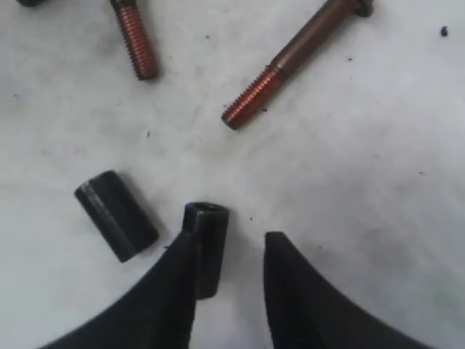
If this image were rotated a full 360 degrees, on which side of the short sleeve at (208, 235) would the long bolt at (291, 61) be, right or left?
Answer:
right
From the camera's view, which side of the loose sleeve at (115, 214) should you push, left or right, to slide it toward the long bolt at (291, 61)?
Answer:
left
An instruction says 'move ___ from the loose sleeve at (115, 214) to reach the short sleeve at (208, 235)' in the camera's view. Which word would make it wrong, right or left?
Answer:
left
